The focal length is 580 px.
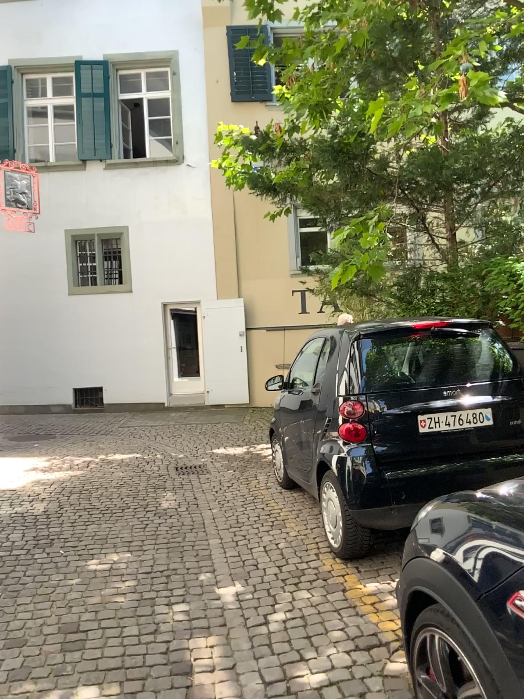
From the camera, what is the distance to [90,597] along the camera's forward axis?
3336 mm

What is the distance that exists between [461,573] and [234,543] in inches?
108

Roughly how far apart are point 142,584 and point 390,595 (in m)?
1.47

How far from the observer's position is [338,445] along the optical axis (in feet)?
12.4

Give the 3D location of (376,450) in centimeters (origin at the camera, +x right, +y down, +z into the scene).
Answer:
(69, 63, 355)

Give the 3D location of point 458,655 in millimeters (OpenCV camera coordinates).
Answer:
(562, 884, 1672)

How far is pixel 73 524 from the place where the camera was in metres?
4.67

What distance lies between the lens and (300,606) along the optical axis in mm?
3133

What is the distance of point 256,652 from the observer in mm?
2711

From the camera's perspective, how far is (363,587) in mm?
3305

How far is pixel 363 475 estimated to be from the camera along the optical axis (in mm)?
3496

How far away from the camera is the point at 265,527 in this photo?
451 centimetres

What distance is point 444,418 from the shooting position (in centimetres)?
367

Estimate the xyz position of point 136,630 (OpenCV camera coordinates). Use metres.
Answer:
(-0.64, 1.44, 2.95)
